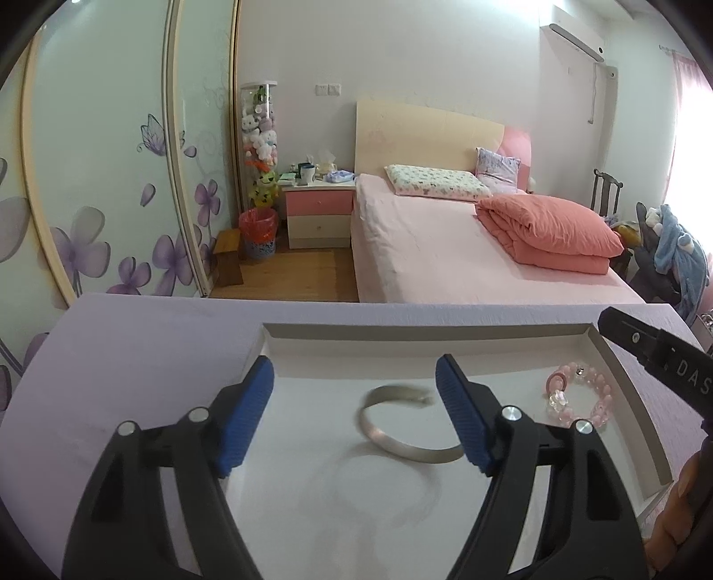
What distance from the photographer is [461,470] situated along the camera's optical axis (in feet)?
0.47

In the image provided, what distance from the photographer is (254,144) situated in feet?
5.10

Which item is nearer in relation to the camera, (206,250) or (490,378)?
(490,378)

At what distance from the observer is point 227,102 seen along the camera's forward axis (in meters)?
1.41

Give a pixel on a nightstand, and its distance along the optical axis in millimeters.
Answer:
[319,214], 1747 millimeters

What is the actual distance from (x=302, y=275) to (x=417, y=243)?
2.612ft

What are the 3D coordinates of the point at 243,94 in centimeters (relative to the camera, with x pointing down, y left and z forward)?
(-135.2, 76.9, 140.4)

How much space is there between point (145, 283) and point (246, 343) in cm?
100.2

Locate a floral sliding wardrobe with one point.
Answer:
(111, 178)

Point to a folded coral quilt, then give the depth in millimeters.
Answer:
(548,232), 894 millimeters

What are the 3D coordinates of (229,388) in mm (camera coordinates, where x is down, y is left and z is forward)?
(34, 44, 85)

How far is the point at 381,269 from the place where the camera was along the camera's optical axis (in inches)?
38.29

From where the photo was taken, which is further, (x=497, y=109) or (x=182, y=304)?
(x=497, y=109)

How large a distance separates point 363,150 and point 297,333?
1887 mm

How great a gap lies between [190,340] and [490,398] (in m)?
0.25

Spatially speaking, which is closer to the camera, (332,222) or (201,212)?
(201,212)

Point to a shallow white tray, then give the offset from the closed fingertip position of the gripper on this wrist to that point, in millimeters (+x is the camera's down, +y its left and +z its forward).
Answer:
(427, 333), offset (-2, -57, 78)

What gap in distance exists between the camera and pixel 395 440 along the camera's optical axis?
162 mm

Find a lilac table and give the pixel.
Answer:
[133, 338]

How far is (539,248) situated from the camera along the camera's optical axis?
936mm

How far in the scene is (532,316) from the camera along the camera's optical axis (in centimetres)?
26.4

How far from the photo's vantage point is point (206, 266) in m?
1.45

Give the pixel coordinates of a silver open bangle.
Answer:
(401,439)
